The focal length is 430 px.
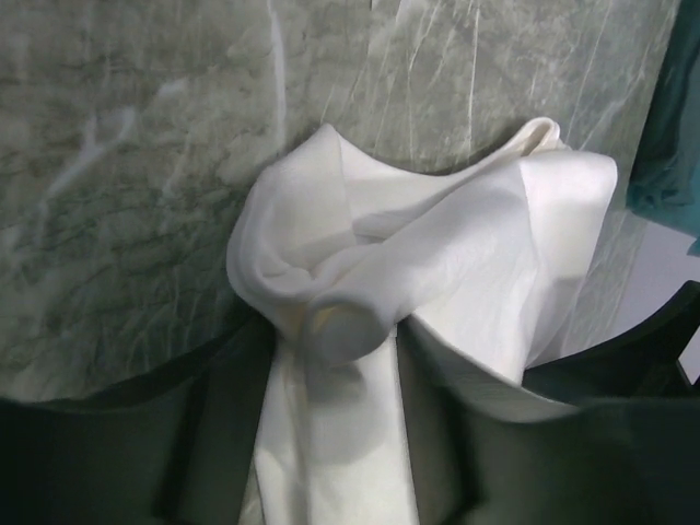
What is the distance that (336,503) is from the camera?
16.5 cm

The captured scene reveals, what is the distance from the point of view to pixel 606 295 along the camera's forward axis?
55.2 cm

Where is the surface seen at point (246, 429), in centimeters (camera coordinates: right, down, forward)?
(-2.7, 4.3, 11.3)

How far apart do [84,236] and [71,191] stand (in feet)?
0.037

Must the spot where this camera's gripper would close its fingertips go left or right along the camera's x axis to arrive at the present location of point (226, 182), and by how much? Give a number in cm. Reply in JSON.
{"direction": "left", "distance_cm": 3.0}

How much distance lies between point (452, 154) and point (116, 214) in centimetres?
14.9

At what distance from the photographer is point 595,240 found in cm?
26.9

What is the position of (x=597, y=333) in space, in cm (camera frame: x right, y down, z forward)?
(34.4, 9.4, 58.6)

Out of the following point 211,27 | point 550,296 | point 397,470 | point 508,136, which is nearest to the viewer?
point 211,27

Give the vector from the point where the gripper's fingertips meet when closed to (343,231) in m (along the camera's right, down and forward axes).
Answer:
(0.004, -0.030, 0.004)

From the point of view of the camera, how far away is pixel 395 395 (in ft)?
0.548

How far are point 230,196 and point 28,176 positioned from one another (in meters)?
0.050

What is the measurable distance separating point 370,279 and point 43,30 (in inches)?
3.85

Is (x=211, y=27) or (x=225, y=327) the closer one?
(x=211, y=27)

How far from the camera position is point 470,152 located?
214 mm

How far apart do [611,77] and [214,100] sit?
0.328 metres

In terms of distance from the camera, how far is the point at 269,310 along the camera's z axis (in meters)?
0.131

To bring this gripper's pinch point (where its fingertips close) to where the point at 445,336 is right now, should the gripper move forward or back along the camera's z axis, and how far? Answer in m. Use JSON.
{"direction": "forward", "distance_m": 0.033}

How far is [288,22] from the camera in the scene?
124 mm

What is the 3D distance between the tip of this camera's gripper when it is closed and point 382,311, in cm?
2.8

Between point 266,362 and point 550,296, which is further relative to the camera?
point 550,296

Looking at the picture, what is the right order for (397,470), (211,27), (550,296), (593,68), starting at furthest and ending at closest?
(593,68) > (550,296) > (397,470) > (211,27)

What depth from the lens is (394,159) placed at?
0.175 metres

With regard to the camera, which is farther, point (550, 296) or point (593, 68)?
point (593, 68)

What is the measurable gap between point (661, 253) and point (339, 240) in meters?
0.658

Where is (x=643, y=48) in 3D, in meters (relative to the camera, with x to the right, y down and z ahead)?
(0.245, -0.180, 0.352)

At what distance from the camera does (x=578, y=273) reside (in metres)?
0.277
